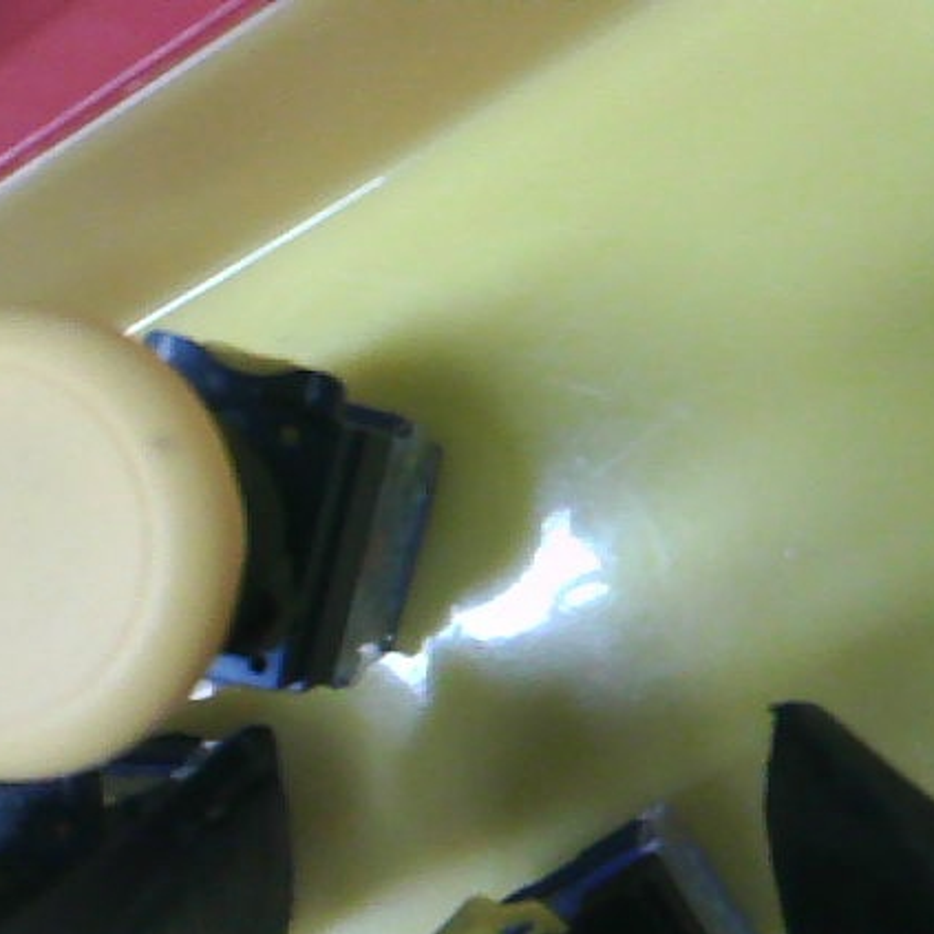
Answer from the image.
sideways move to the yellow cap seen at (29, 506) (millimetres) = left by 42
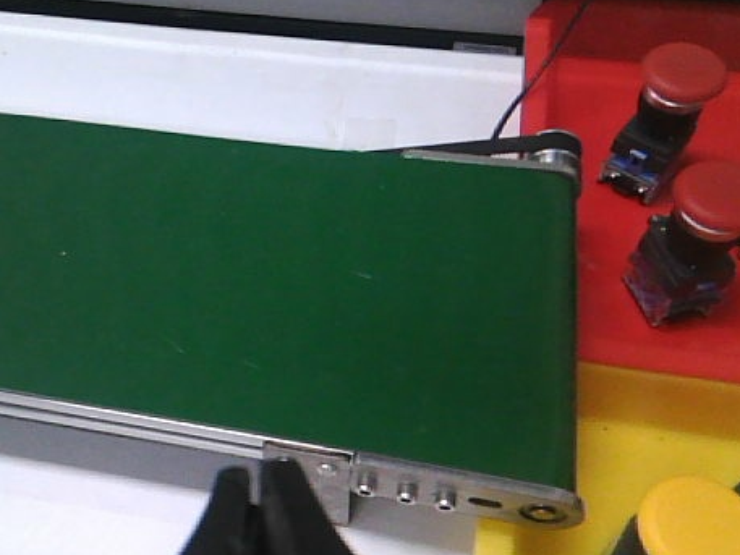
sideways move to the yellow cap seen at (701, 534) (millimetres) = right by 139
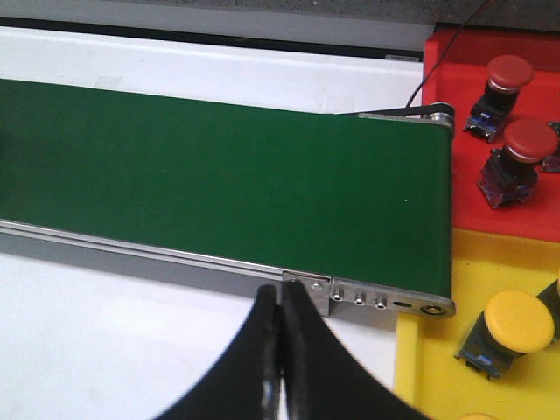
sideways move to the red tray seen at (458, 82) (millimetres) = right by 193
